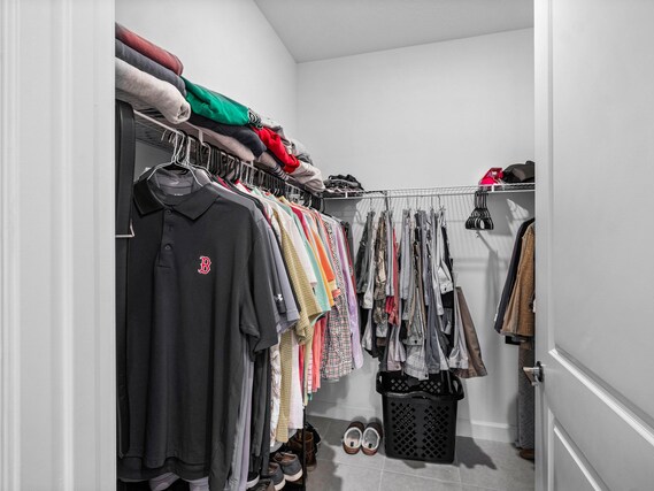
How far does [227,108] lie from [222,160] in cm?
22

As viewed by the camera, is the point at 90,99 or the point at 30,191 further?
the point at 90,99

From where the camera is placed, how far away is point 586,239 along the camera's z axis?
69 centimetres

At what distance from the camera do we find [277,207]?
128 centimetres

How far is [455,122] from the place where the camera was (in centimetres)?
225

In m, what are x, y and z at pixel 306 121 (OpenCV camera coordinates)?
(-0.16, -0.99, 2.61)

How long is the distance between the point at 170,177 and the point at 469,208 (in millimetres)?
1894

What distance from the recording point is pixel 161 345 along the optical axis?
95 cm

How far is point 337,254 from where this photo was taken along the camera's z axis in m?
1.83

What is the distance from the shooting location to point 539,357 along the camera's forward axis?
40.7 inches

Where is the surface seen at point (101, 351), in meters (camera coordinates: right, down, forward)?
(-0.30, 0.14, 0.45)

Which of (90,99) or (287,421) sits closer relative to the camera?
(90,99)

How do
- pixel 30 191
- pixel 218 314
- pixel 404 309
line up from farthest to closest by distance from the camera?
pixel 404 309 → pixel 218 314 → pixel 30 191

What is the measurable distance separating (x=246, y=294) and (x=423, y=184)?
1748mm

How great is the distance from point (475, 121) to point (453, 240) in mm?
842

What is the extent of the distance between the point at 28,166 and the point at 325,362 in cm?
145

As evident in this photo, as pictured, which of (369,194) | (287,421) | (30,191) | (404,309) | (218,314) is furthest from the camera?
(369,194)

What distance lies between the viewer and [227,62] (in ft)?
5.63

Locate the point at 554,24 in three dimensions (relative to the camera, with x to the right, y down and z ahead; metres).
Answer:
(0.62, -0.60, 0.86)

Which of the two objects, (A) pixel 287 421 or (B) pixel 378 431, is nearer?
(A) pixel 287 421

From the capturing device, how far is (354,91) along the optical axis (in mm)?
2482

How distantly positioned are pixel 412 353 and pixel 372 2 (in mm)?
2095

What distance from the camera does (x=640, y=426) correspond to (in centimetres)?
54
